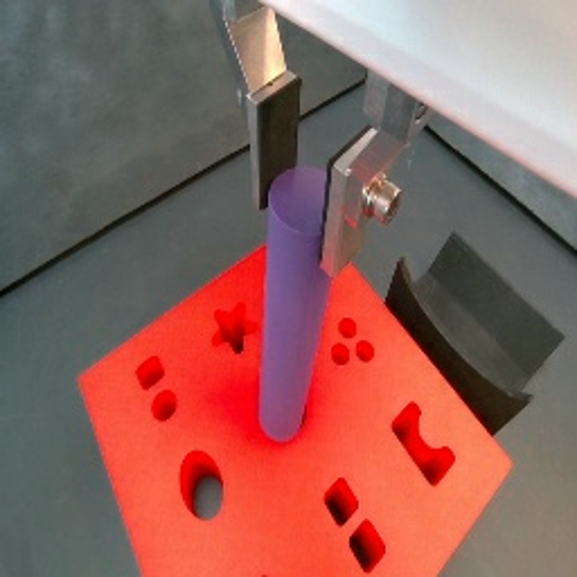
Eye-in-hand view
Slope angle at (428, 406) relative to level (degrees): 1
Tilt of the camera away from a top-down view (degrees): 36
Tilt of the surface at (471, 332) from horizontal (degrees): 1
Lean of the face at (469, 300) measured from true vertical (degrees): 37
